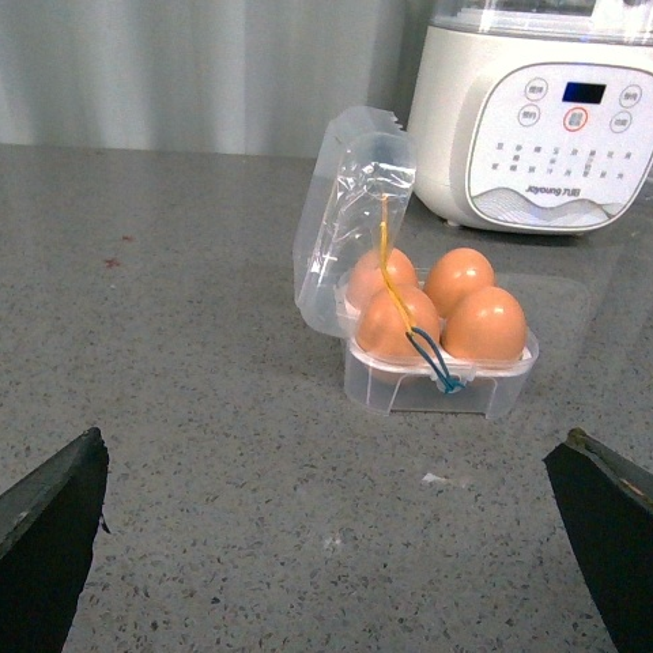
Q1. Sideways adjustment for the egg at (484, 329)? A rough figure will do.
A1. Probably 4 inches to the right.

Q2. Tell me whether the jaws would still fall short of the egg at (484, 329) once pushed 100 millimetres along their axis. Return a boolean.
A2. True

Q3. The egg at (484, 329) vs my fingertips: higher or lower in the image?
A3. In the image, the egg at (484, 329) appears higher than the fingertips.

